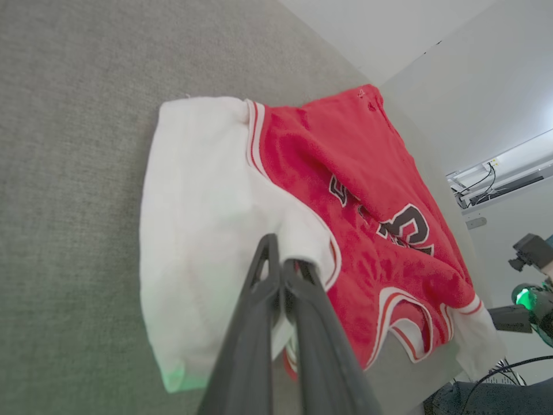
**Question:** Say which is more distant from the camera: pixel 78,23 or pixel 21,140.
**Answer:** Pixel 78,23

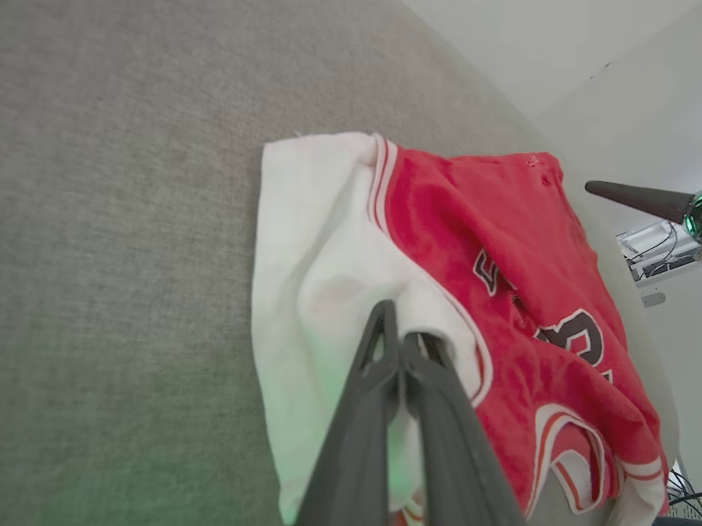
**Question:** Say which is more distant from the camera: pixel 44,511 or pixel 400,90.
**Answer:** Pixel 400,90

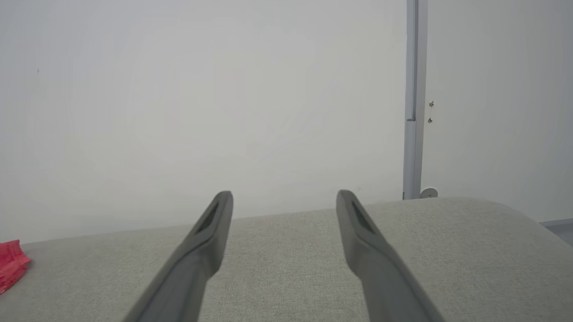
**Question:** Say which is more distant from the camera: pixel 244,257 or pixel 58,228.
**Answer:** Pixel 58,228

